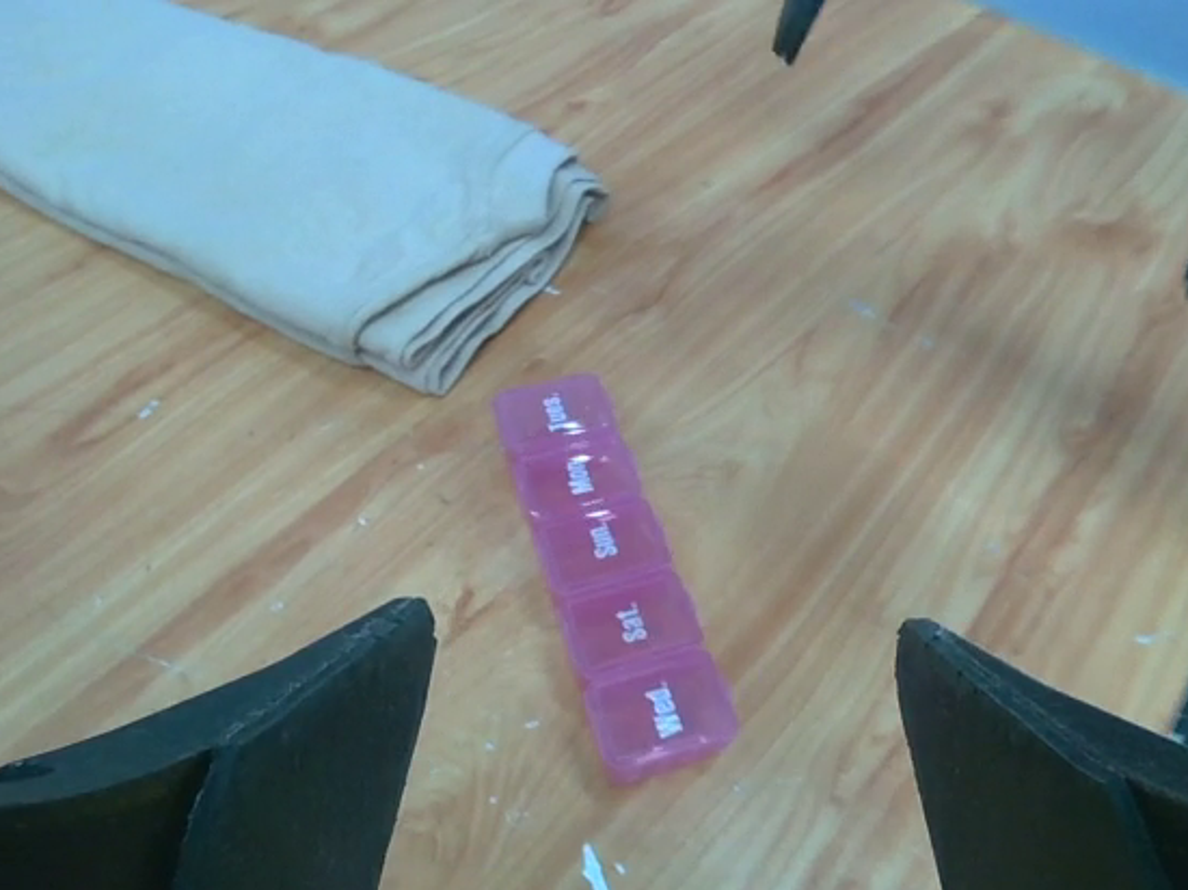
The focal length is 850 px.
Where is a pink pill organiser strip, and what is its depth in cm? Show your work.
Pixel: (657, 696)
Opposite edges: (550, 592), (670, 555)
Apparent size = √((670 - 550)² + (592 - 555)²) = 126 px
Actual size ≈ 3.9 cm
Distance = focal length × actual size / apparent size = 850 × 3.9 / 126 = 26.3 cm
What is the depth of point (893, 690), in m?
0.273
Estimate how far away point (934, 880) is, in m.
0.242
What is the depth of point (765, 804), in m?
0.250
